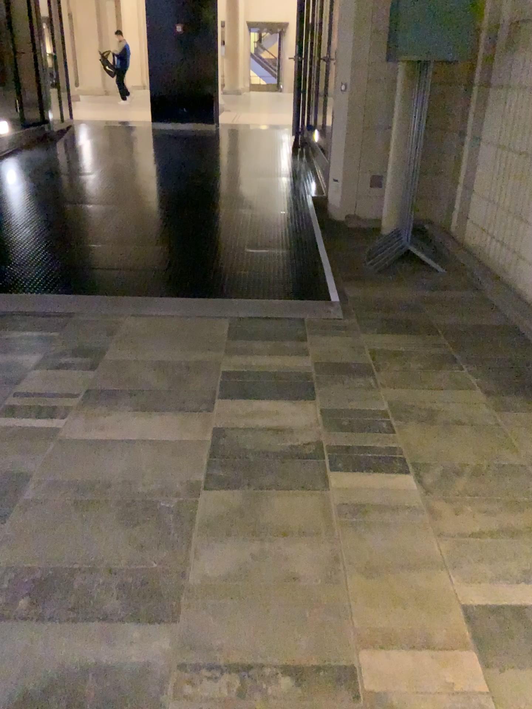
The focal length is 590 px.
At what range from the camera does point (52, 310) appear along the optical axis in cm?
355

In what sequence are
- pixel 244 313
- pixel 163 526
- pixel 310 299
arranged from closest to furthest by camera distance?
pixel 163 526 < pixel 244 313 < pixel 310 299

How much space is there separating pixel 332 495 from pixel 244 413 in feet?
2.08

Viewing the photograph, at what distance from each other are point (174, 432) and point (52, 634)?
98 cm

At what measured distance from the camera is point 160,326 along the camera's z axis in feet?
11.0

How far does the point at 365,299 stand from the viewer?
12.7 feet

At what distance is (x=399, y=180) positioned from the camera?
4695 mm

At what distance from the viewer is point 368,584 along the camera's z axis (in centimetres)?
169

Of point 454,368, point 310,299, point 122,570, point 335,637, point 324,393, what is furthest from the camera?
point 310,299

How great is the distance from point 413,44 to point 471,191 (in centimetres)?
133

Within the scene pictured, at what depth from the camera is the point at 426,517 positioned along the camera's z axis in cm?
195

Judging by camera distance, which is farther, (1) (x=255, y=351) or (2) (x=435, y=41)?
(2) (x=435, y=41)

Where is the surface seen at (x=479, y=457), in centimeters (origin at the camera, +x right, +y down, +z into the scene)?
(83, 42, 227)

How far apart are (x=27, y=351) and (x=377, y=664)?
229 centimetres

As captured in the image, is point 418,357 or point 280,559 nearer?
point 280,559

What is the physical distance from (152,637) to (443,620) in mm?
771

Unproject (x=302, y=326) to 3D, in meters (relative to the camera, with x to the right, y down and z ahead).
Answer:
(0.21, -0.11, 3.39)

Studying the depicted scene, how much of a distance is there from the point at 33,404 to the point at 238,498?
1.08 metres

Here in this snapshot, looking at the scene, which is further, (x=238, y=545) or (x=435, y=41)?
(x=435, y=41)

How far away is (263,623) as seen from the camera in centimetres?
156

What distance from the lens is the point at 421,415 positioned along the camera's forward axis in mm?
2529

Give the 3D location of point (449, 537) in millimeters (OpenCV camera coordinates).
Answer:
(583, 604, 1867)

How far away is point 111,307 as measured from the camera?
11.8 ft
